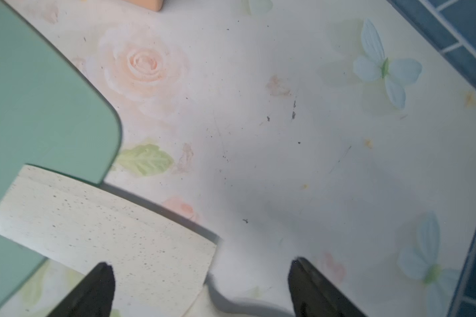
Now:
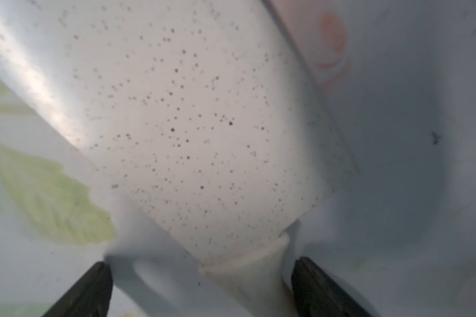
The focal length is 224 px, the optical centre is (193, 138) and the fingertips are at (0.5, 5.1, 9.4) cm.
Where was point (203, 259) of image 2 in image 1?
[178, 315]
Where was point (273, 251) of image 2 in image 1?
[203, 295]
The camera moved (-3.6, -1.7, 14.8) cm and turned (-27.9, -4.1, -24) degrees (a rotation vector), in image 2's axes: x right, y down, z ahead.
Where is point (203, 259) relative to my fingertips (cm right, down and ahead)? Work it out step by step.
Same point in image 1: (178, 315)
Lens distortion: small, but non-square pixels can throw off triangulation
Estimated depth ≈ 9.9 cm
Right of the camera ≈ 0.5 cm
Down from the camera ≈ 5.0 cm
Offset = (right, down, depth) - fingertips = (0.5, 5.0, 9.9) - (0.5, 5.1, 9.4) = (0.0, -0.1, 0.5) cm
Between the fingers? yes
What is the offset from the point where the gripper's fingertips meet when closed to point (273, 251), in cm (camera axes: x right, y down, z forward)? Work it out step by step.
Same point in image 1: (203, 295)
Lens distortion: small, but non-square pixels can throw off triangulation
Estimated depth ≈ 9.6 cm
Right of the camera ≈ 3.5 cm
Down from the camera ≈ 4.6 cm
Offset = (right, down, depth) - fingertips = (3.5, 4.6, 9.6) - (0.5, 5.1, 9.4) = (3.0, -0.5, 0.2) cm
Between the fingers? maybe
